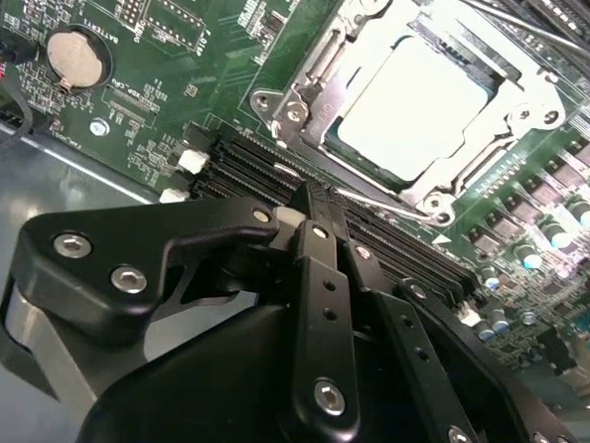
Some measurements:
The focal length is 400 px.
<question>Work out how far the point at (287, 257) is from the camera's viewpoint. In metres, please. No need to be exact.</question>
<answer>Approximately 0.11 metres.</answer>
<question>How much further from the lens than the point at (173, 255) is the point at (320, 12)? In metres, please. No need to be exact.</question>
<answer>Approximately 0.05 metres.</answer>
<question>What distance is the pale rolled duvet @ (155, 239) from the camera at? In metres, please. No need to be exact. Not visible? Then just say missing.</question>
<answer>missing</answer>
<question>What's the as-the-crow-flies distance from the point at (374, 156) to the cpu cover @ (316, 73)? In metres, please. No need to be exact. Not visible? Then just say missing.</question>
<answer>Approximately 0.04 metres.</answer>
